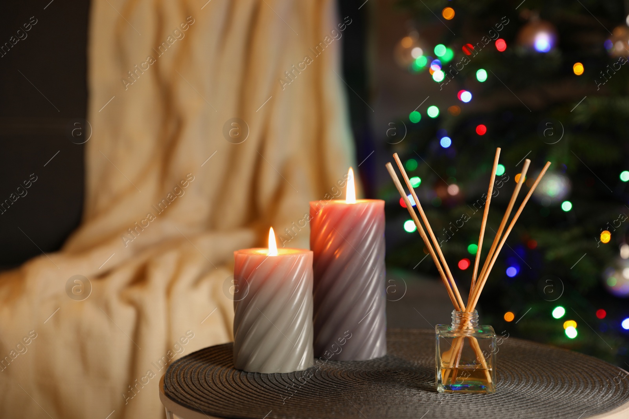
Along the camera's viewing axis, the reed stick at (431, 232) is 31 inches out.
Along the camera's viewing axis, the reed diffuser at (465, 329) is 30 inches out.
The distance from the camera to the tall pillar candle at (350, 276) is 34 inches.
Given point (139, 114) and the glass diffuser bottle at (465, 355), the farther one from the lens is point (139, 114).
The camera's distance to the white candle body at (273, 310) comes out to 32 inches.
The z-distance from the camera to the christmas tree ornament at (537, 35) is 57 inches.
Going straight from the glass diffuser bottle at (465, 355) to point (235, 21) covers 41 inches.
